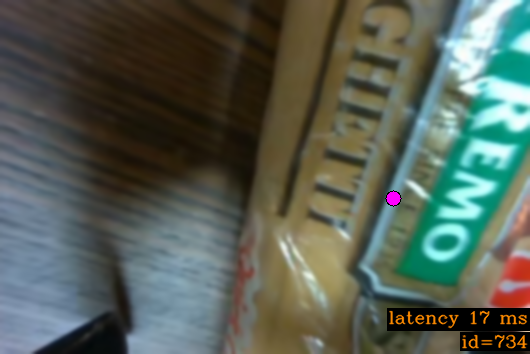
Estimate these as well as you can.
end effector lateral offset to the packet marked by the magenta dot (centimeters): 2 to the right
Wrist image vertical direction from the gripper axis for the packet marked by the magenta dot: up
